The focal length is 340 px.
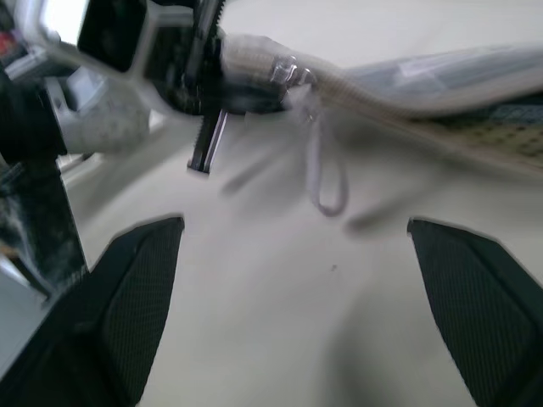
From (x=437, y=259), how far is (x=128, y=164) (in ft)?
0.953

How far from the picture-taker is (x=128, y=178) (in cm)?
29.7

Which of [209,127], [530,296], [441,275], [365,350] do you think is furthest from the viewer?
[209,127]

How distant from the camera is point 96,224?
0.873ft

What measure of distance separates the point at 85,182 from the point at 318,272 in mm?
265

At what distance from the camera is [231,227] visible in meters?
0.197

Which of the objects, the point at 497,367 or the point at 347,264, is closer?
the point at 497,367

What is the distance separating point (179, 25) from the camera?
160 millimetres

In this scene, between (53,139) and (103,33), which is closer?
(103,33)

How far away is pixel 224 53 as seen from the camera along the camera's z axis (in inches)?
5.55

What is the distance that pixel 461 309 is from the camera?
7.4 cm

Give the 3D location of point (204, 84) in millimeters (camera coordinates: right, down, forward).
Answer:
(-33, -63, 175)

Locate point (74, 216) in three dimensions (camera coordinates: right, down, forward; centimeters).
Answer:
(-16.5, 1.1, 28.5)

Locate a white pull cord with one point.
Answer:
(327,182)

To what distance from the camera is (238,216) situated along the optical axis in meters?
0.202

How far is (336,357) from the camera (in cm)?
12.4

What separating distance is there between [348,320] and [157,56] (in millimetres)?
146

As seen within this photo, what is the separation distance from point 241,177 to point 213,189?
0.021 m
